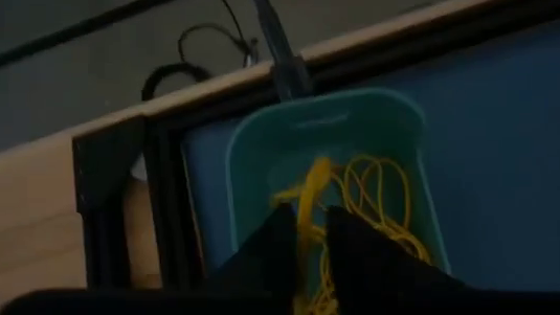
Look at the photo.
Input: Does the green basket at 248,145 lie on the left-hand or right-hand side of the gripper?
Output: left
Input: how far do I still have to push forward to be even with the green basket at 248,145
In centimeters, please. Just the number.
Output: 10.1
